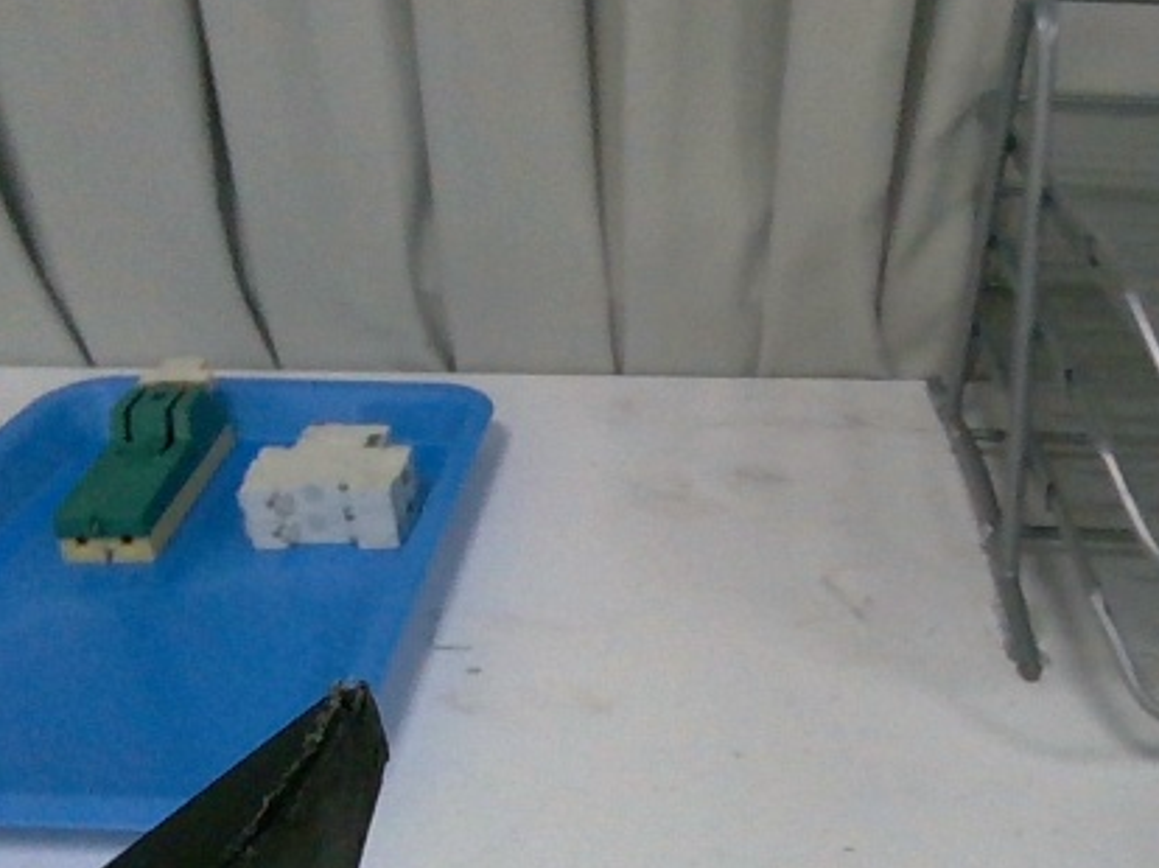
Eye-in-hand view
> Placing cropped thumbnails of the white block near (323, 494) and the green-and-cream block near (138, 471) side by side in their original left-to-right order, which would be at the left end, the green-and-cream block near (138, 471) or the white block near (323, 494)?
the green-and-cream block
> With x increasing rightward in the image, would sorting the list [the white block near (323, 494), the green-and-cream block near (138, 471)] by ascending x leave it unchanged?
no
